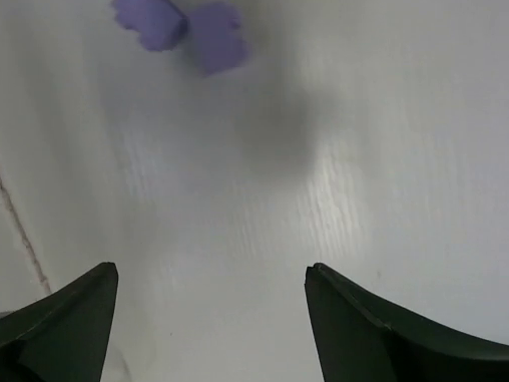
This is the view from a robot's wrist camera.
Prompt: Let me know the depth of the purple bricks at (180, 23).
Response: Approx. 19 centimetres.

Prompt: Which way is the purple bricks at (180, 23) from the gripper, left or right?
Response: Left.

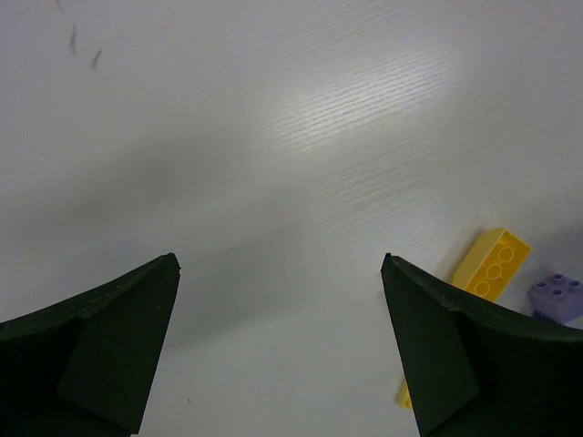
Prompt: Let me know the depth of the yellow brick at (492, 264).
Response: Approx. 27 centimetres.

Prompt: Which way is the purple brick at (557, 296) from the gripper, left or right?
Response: Right.

